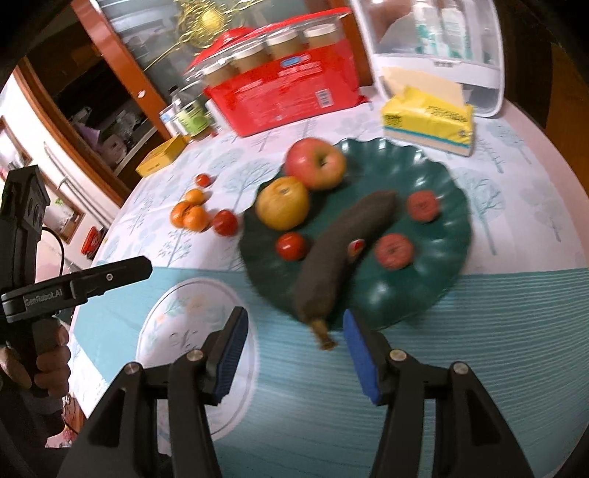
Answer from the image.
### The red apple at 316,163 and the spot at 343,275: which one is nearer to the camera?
It looks like the spot at 343,275 is nearer.

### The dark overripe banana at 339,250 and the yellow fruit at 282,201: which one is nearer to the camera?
It looks like the dark overripe banana is nearer.

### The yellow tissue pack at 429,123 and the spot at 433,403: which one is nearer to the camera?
It looks like the spot at 433,403 is nearer.

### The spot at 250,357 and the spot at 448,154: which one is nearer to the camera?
It looks like the spot at 250,357 is nearer.

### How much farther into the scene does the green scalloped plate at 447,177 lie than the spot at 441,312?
Something like 1.3 inches.

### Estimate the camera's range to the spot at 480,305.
Maybe 5.6 inches.

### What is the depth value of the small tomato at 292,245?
Depth: 8.3 inches.

